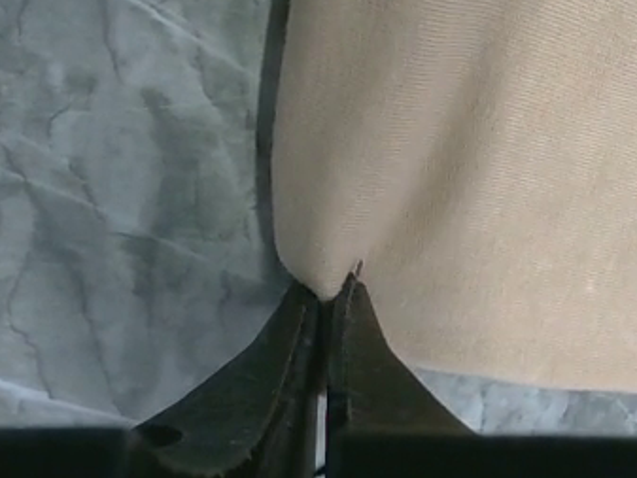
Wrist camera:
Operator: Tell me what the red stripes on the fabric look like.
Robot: The fabric has no red stripes; it is a plain beige.
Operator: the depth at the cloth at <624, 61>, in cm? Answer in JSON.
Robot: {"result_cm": 13.5}
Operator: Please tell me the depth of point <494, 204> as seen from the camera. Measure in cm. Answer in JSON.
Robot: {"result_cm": 14.5}
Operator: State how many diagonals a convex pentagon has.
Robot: A convex pentagon has five diagonals.
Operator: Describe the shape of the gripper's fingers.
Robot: They are wedge-shaped, narrowing toward their tips.
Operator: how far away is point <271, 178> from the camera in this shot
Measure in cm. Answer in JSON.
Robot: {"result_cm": 14.0}
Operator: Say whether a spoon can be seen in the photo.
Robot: No, there isn't one.
